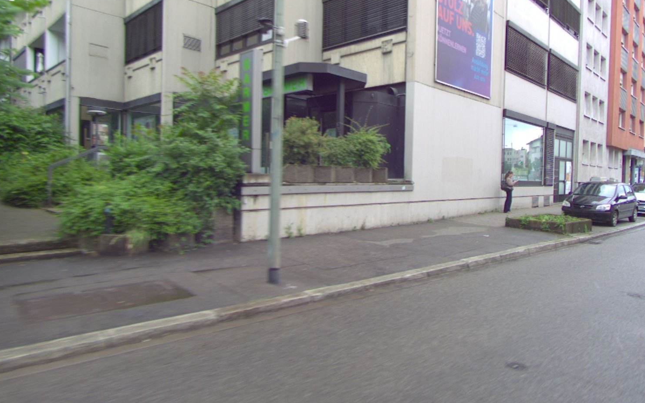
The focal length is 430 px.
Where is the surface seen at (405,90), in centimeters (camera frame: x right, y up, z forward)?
(253, 328, 1305)

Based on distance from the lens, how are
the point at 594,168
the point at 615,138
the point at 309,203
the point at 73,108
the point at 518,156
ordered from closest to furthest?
the point at 309,203 < the point at 73,108 < the point at 518,156 < the point at 594,168 < the point at 615,138

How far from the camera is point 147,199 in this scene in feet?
25.1

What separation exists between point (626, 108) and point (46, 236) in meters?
36.9

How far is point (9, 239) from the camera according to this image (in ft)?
22.5

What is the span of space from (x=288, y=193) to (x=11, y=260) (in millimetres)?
4986

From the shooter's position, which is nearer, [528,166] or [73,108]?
[73,108]

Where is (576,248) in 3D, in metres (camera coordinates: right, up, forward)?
(5.78, -1.03, 9.86)

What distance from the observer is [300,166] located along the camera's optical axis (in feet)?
32.0

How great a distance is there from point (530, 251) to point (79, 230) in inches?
345

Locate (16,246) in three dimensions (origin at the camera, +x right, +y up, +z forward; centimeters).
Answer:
(-467, -67, 666)

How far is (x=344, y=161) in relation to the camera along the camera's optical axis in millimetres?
10879

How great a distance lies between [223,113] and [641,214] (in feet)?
60.4

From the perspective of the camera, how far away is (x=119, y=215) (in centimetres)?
719

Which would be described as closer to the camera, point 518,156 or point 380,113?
point 380,113

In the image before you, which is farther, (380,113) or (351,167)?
(380,113)

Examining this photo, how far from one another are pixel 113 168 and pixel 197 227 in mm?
2358

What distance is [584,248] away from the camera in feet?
32.9

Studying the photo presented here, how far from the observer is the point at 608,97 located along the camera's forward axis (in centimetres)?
2822

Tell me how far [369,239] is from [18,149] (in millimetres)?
13241

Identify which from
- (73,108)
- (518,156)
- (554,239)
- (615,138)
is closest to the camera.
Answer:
(554,239)

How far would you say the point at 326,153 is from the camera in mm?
10877

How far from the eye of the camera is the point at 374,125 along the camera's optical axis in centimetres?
1211
